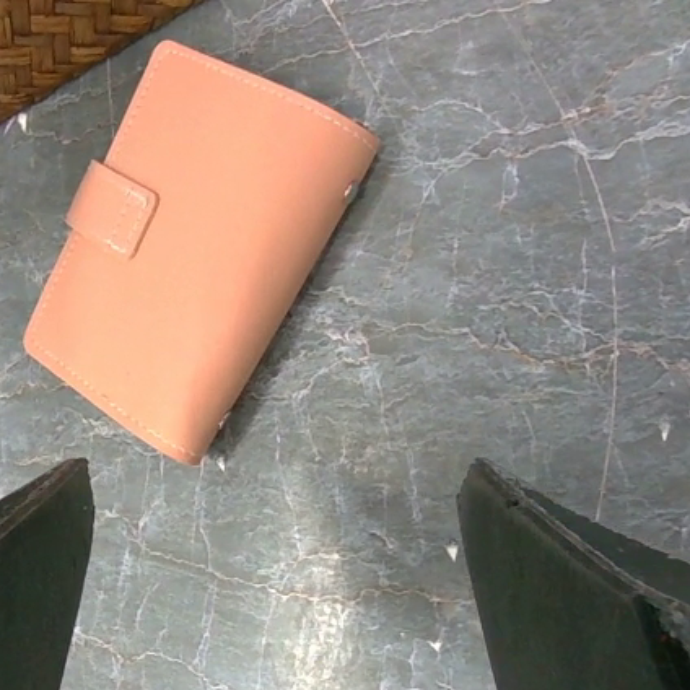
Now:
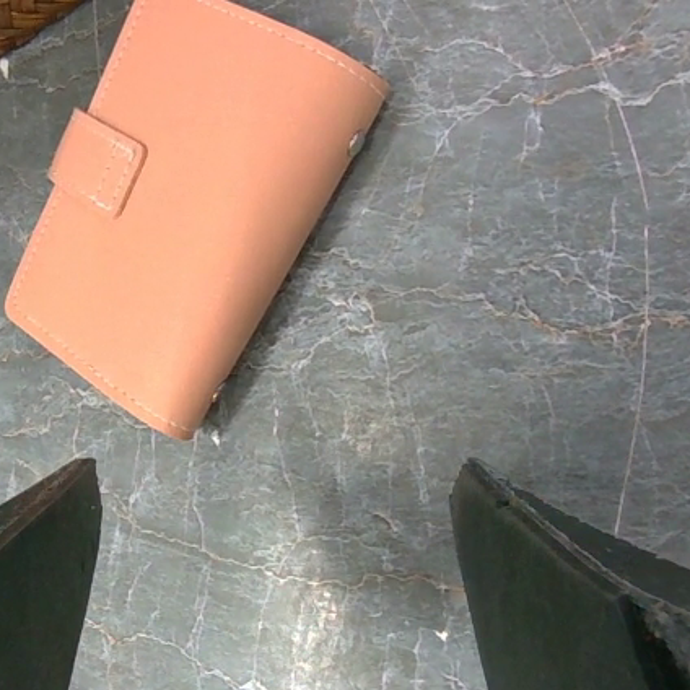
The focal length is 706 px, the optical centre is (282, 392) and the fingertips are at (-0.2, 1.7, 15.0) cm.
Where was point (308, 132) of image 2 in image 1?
[308, 181]
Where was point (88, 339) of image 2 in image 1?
[102, 371]
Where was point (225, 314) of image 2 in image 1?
[233, 346]
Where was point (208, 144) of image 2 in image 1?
[216, 192]
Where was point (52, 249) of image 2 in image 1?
[69, 288]
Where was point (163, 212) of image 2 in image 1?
[174, 254]
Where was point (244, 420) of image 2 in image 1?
[248, 446]
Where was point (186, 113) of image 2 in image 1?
[195, 164]
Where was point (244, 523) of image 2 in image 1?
[248, 543]
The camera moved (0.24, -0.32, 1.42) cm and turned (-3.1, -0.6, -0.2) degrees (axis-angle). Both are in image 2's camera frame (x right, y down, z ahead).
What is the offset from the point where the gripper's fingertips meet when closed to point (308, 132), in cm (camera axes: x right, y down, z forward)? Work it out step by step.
In image 1: (308, 181)
Lens distortion: small
With the camera's turn undone = (308, 181) rotated by (3.1, 0.6, 0.2) degrees = (317, 139)
Shift in x = 317 - 308 = 9 px, too small to triangulate
Estimated depth ≈ 17.1 cm
Right of the camera = (x - centre x) × depth / focal length = (308 - 282) × 17.1 / 706 = 0.6 cm
Down from the camera = (y - centre y) × depth / focal length = (132 - 392) × 17.1 / 706 = -6.3 cm
Offset = (right, down, depth) - fingertips = (0.6, -6.3, 17.1) - (-0.2, 1.7, 15.0) = (0.8, -8.0, 2.1) cm
If I closed now, would that point be between the fingertips? no
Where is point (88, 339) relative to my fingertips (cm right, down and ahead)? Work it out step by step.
In image 1: (102, 371)
Lens distortion: small
With the camera's turn undone = (102, 371) rotated by (3.1, 0.6, 0.2) degrees = (109, 332)
Shift in x = 109 - 88 = 21 px
Pixels from centre = 109 - 282 = -173 px
Depth = (focal length × move right - pixels from centre × move ahead) / shift = (706 × 0.24 - (-173) × 1.42) / 21 = (169.44 - (-245.66)) / 21 = 415.1 / 21 = 19.8 cm
Right of the camera = (x - centre x) × depth / focal length = (88 - 282) × 19.8 / 706 = -5.4 cm
Down from the camera = (y - centre y) × depth / focal length = (339 - 392) × 19.8 / 706 = -1.5 cm
Offset = (right, down, depth) - fingertips = (-5.4, -1.5, 19.8) - (-0.2, 1.7, 15.0) = (-5.2, -3.2, 4.8) cm
If I closed now, would that point be between the fingertips? no
